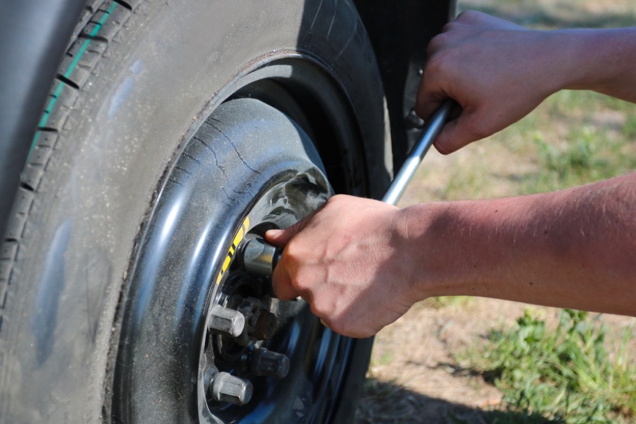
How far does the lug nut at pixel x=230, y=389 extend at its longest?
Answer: 3.3 centimetres
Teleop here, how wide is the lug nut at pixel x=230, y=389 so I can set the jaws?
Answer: 2.1 centimetres
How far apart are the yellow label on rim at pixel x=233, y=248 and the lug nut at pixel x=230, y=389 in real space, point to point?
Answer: 11.2 centimetres
